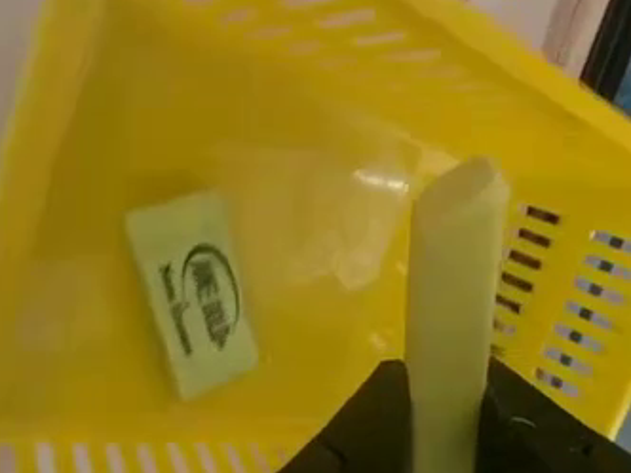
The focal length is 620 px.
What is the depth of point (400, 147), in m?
0.172
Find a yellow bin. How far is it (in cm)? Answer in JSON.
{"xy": [263, 69], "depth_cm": 14.3}
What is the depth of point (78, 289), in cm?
13.5
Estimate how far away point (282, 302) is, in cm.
16.6
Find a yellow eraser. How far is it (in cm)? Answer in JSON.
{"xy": [179, 230], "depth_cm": 14.1}
